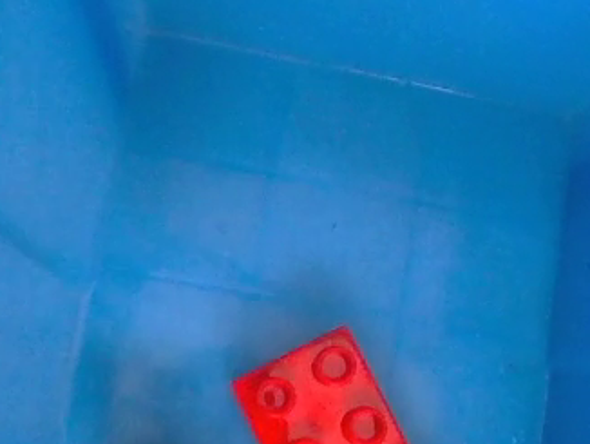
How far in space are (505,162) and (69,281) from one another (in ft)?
0.407

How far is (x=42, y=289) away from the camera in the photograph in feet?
0.464

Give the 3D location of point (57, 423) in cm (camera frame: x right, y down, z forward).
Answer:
(-5.8, 4.9, 16.8)

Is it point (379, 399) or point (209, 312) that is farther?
point (209, 312)

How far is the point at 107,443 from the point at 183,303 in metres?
0.041

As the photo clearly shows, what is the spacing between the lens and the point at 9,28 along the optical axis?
107mm

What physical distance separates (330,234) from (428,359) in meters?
0.043

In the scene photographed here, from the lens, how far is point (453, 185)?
20.3cm

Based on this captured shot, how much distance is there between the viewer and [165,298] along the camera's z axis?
18.7 cm

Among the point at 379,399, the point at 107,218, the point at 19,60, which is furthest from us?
the point at 107,218

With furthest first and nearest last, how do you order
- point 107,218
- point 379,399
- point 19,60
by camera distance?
point 107,218
point 379,399
point 19,60

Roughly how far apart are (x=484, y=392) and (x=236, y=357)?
0.224ft

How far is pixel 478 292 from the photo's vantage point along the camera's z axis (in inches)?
7.77

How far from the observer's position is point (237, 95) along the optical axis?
0.201 meters

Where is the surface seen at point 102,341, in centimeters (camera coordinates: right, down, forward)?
(-5.0, 3.1, 18.2)

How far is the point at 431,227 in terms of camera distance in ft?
0.655

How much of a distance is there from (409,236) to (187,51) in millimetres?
79

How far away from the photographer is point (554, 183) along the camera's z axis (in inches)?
8.13

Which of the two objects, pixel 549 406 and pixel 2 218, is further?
pixel 549 406

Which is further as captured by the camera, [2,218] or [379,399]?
[379,399]

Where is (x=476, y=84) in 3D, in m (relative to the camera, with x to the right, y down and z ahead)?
(0.050, -0.037, 0.201)

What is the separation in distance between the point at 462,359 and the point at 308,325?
1.71 inches

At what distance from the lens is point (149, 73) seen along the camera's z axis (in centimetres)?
19.8
